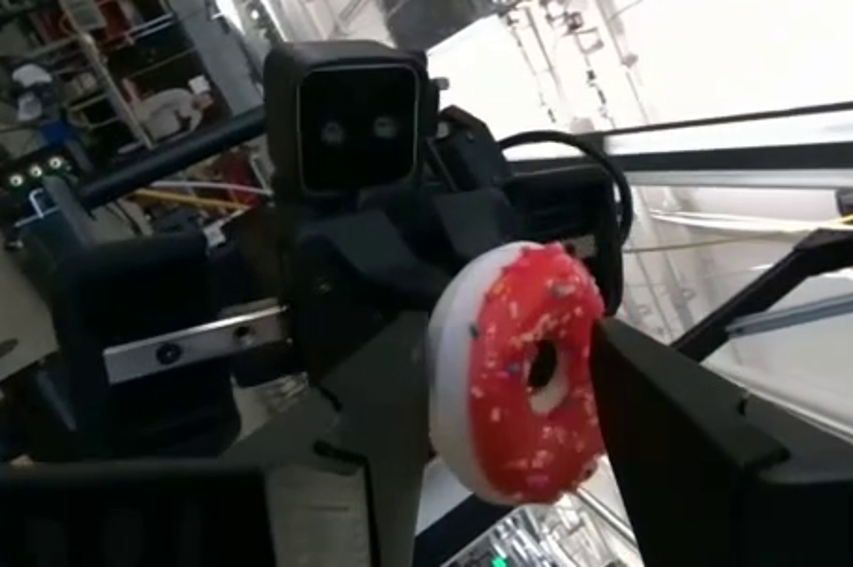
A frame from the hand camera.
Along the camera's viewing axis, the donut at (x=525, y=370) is 11 cm out.
